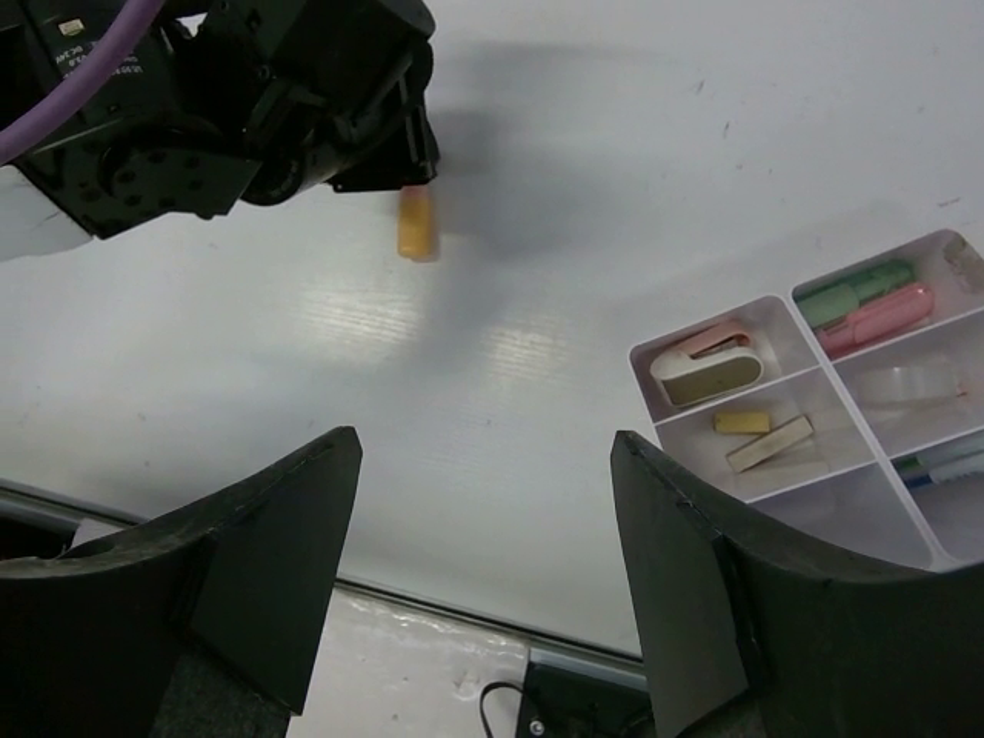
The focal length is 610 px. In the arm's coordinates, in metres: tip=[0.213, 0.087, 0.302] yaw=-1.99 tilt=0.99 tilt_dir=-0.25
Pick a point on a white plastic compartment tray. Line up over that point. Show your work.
White plastic compartment tray: at (723, 319)
Going straight down, the gripper lands at: (601, 429)
Gap right in the picture ~ 0.078 m
Gap up in the picture ~ 0.065 m
Picture right, in the arm's axes = (cos(yaw), sin(yaw)) = (cos(-1.99), sin(-1.99)) = (-0.407, -0.913)
Picture up, in the arm's axes = (-sin(yaw), cos(yaw)) = (0.913, -0.407)
Move = gap right * picture right + gap up * picture up = 0.078 * (-0.407, -0.913) + 0.065 * (0.913, -0.407) = (0.028, -0.098) m
New position = tip + move = (0.213, 0.087) + (0.028, -0.098) = (0.241, -0.011) m
Distance to move = sqrt(0.028**2 + (-0.098)**2) = 0.102 m
Lined up already (within 0.02 m)? 0.102 >= 0.02, so no
